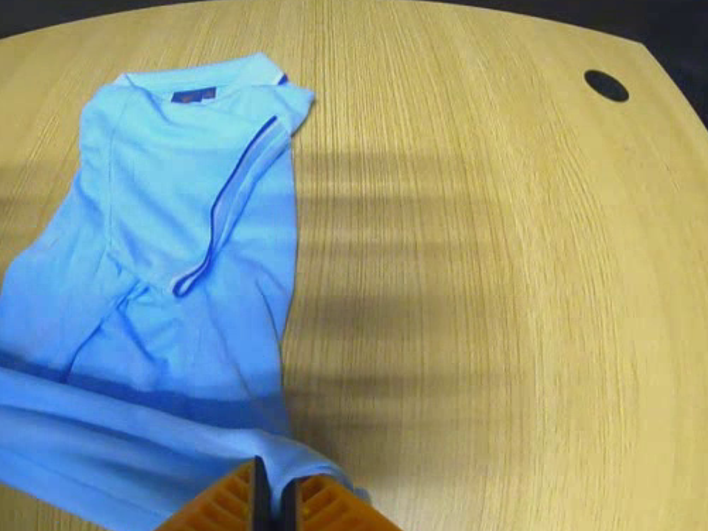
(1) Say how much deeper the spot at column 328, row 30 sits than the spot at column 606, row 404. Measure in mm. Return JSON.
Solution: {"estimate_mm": 188}
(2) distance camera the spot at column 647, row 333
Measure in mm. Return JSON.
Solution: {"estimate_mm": 271}
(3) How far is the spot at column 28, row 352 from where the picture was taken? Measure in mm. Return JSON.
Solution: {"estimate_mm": 226}
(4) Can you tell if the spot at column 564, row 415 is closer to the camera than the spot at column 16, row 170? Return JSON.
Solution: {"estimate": true}
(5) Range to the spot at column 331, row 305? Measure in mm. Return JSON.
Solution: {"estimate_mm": 275}
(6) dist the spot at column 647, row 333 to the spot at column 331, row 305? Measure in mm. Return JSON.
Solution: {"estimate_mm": 227}
